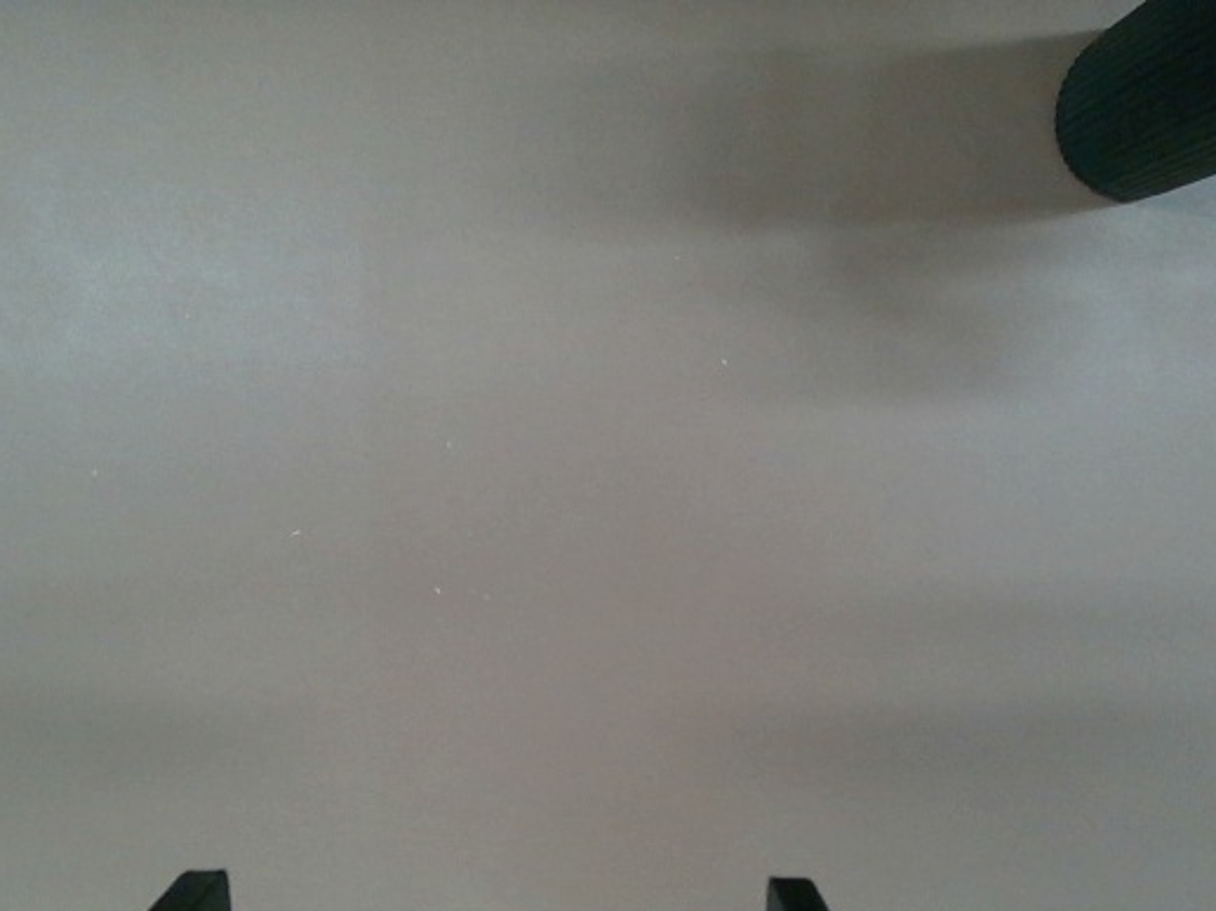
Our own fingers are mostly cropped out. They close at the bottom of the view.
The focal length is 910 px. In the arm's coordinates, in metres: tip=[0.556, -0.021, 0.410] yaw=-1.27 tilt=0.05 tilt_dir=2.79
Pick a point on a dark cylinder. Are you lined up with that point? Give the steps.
Dark cylinder: at (1198, 88)
Going straight down, the gripper lands at: (562, 564)
Offset right in the picture ≈ 0.281 m
Offset up in the picture ≈ 0.224 m
Picture right, in the arm's axes = (cos(yaw), sin(yaw)) = (cos(-1.27), sin(-1.27)) = (0.296, -0.955)
Picture up, in the arm's axes = (-sin(yaw), cos(yaw)) = (0.955, 0.296)
Move = offset right * picture right + offset up * picture up = 0.281 * (0.296, -0.955) + 0.224 * (0.955, 0.296) = (0.297, -0.202) m
New position = tip + move = (0.556, -0.021) + (0.297, -0.202) = (0.853, -0.223) m
Distance to move = sqrt(0.297^2 + (-0.202)^2) = 0.359 m
Lined up (within 0.02 m)? 0.359 >= 0.02, so no
